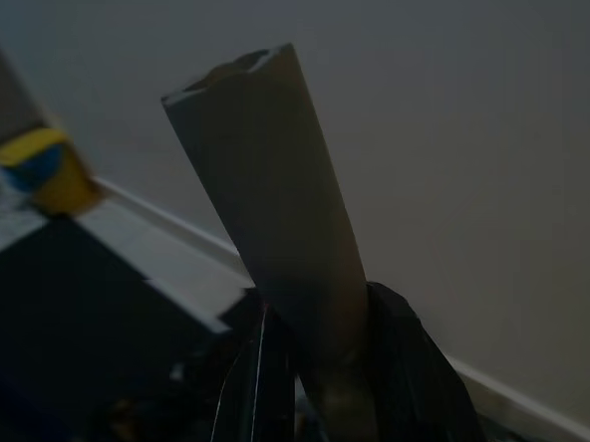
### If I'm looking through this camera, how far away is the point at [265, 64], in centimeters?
5.9 centimeters

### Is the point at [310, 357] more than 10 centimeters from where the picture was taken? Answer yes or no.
no

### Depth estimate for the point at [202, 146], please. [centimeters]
6.2 centimeters

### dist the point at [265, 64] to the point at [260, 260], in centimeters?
3.2 centimeters

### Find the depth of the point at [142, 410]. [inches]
31.8 inches

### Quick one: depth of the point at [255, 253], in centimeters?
6.9 centimeters

